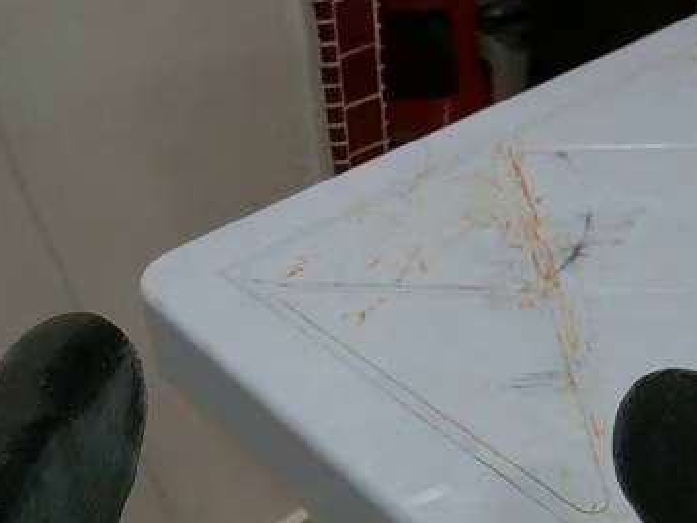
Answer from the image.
Q: Compute the depth of the spot at pixel 647,69 in camera coordinates.
(A) 20.6 cm
(B) 88.8 cm
(C) 184.4 cm
(D) 42.8 cm
A: (D)
Q: In this picture, how far from the camera is the spot at pixel 315,231?
(A) 16.3 cm
(B) 11.6 cm
(C) 22.9 cm
(D) 32.3 cm
A: (D)
Q: Quick one: the spot at pixel 364,399 or the spot at pixel 112,63, which is farther out from the camera?
(A) the spot at pixel 112,63
(B) the spot at pixel 364,399
A: (A)
Q: Please verify whether the lens is less than 44 cm from the spot at pixel 258,350.
(A) Yes
(B) No
A: (A)
Q: How far into the scene is the spot at pixel 555,399, counting from the camera?
(A) 22.2 cm
(B) 32.7 cm
(C) 15.1 cm
(D) 10.2 cm
A: (A)
Q: is the spot at pixel 116,402 closer than 3.9 cm to the camera
(A) Yes
(B) No
A: (B)
